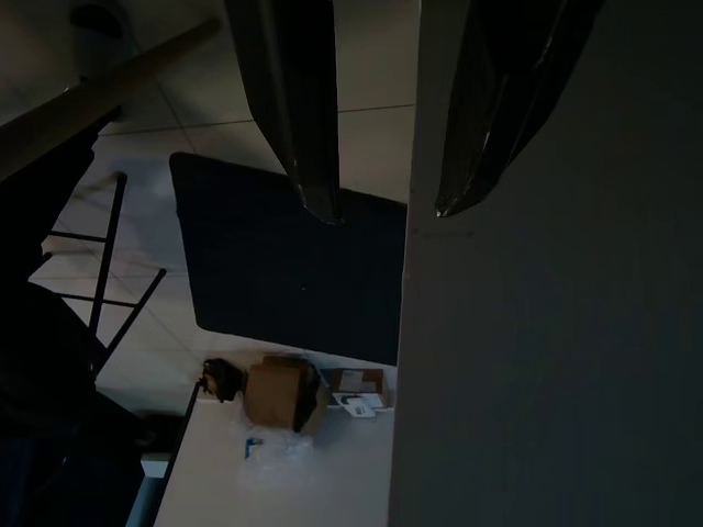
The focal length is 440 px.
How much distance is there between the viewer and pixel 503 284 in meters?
0.23

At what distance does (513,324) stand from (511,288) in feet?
0.07

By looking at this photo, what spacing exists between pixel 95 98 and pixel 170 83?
36.8 centimetres

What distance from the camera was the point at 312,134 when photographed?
0.242 feet

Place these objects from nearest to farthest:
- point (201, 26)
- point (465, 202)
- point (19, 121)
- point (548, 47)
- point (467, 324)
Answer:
point (548, 47), point (465, 202), point (467, 324), point (19, 121), point (201, 26)

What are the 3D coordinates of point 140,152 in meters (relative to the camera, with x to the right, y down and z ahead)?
(-0.482, -0.258, 0.987)

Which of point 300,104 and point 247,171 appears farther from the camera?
point 247,171

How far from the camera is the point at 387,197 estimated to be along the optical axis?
3.387 ft

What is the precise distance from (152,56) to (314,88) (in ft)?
2.14

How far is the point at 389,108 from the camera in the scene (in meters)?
0.85

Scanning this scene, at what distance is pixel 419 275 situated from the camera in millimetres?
240

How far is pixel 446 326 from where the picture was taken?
0.22 metres

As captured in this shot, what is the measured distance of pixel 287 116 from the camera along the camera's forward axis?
70mm

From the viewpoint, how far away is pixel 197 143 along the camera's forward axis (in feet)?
3.15

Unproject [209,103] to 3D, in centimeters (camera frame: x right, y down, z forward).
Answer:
(-29.0, -32.9, 88.2)

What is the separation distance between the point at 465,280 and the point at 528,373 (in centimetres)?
5.8

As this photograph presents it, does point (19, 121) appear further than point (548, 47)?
Yes

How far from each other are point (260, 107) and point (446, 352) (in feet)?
0.54

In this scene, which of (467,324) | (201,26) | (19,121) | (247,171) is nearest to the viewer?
(467,324)

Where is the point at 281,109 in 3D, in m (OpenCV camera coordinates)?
(-0.011, -0.025, 0.069)

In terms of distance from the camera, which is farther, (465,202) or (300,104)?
(465,202)

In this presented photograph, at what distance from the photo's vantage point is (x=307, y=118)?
7.1cm

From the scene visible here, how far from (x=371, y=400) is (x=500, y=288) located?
1.39 m
